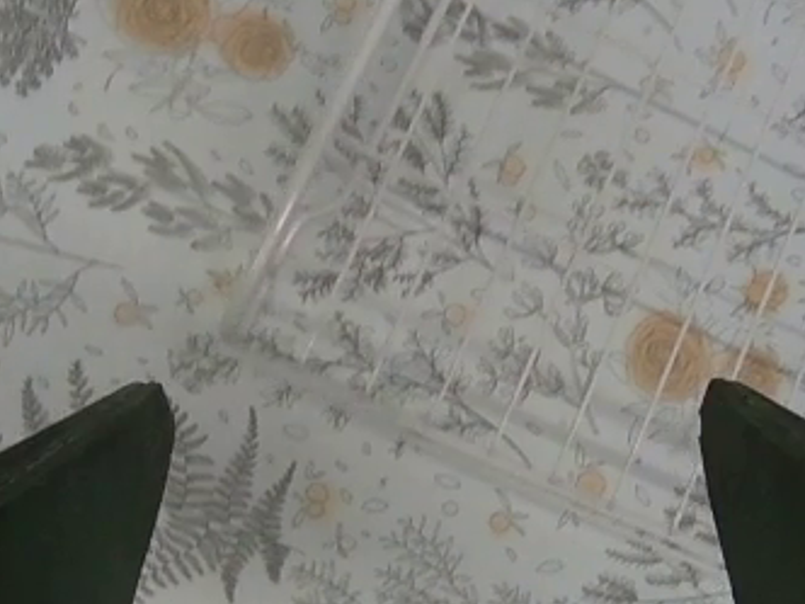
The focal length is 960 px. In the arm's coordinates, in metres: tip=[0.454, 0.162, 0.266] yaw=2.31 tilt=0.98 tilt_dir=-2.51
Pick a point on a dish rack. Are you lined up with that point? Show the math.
Dish rack: pixel (692, 110)
Where the gripper would land, going straight down: (344, 385)
Gap right in the image ~ 0.156 m
Gap up in the image ~ 0.123 m
Image right, in the arm's axes = (cos(yaw), sin(yaw)) = (cos(2.31), sin(2.31)) = (-0.674, 0.739)
Image up, in the arm's axes = (-sin(yaw), cos(yaw)) = (-0.739, -0.674)
Move = gap right * image right + gap up * image up = 0.156 * (-0.674, 0.739) + 0.123 * (-0.739, -0.674) = (-0.196, 0.032) m
Target = tip + move = (0.454, 0.162) + (-0.196, 0.032) = (0.258, 0.194) m
Distance to move = sqrt((-0.196)**2 + 0.032**2) = 0.199 m
Lined up (within 0.02 m)? 0.199 >= 0.02, so no
